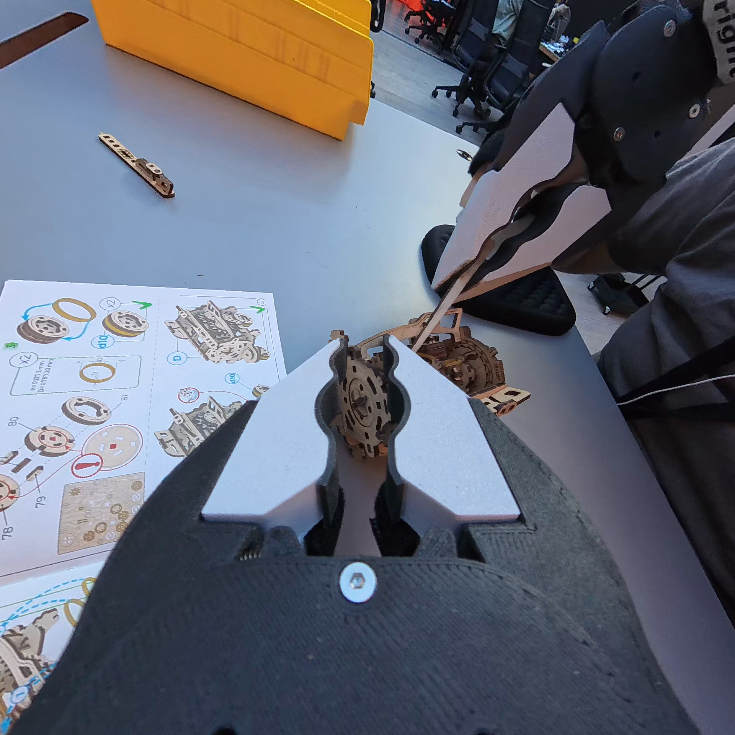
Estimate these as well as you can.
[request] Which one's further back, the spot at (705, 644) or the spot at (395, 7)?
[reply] The spot at (395, 7).
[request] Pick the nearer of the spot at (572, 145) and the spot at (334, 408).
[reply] The spot at (334, 408).
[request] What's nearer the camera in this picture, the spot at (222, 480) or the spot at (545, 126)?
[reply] The spot at (222, 480).
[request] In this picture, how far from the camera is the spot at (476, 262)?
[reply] 178 millimetres.
